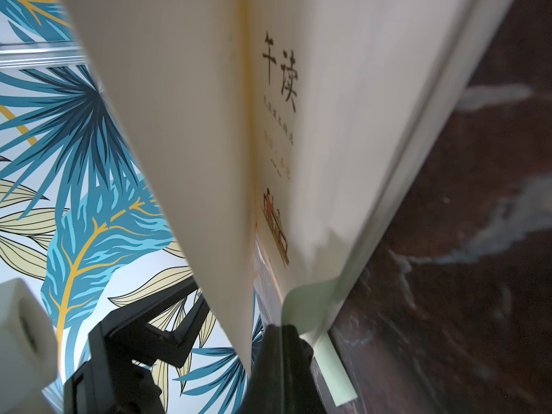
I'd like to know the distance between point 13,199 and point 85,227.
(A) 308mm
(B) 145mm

(B) 145mm

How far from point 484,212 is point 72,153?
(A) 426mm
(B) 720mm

(B) 720mm

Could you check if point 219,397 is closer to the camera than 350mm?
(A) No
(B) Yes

(A) No

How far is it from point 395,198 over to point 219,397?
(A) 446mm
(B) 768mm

(B) 768mm

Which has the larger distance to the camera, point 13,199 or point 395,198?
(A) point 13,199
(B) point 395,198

(A) point 13,199

